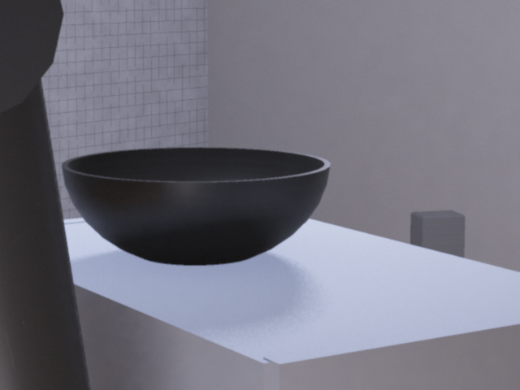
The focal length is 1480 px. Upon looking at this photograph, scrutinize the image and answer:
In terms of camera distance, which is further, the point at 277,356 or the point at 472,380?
the point at 472,380

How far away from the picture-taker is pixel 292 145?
4.382 meters

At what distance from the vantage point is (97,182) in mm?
721

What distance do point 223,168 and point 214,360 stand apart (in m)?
0.253

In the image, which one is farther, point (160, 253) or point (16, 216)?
point (160, 253)

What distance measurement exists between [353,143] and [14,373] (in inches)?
147.76

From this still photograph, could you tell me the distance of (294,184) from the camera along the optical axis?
0.726 meters

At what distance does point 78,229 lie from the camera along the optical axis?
0.852m

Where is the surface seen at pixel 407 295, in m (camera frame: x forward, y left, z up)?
(0.683, -0.068, -0.046)

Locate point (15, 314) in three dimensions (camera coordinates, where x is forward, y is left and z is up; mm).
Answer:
(514, 85, -42)

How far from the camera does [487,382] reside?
0.621m

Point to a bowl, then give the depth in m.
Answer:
(196, 207), 0.708 m

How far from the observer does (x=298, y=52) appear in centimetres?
432.9

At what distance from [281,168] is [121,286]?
0.154 m

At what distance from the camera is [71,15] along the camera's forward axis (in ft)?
13.357

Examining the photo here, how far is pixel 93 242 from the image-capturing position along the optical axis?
2.665ft

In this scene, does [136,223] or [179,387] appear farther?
[136,223]

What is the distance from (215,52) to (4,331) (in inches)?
159.09
